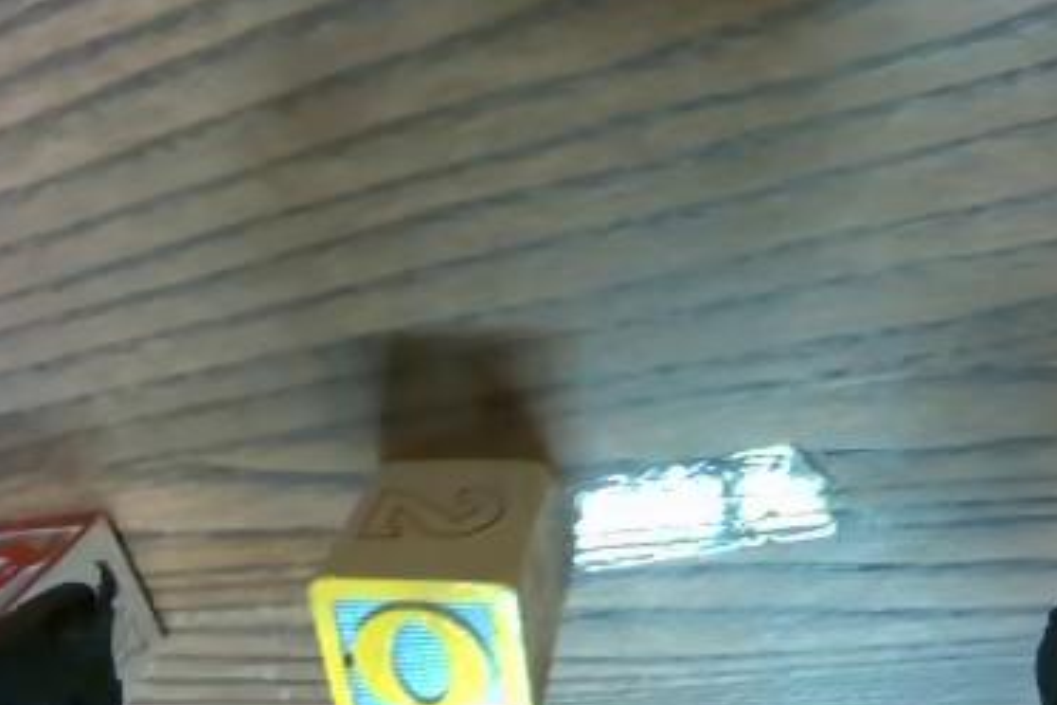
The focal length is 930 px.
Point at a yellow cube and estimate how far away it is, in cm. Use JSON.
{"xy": [441, 584], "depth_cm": 12.5}
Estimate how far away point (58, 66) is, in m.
0.132
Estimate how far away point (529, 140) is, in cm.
12.9
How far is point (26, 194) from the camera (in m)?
0.141
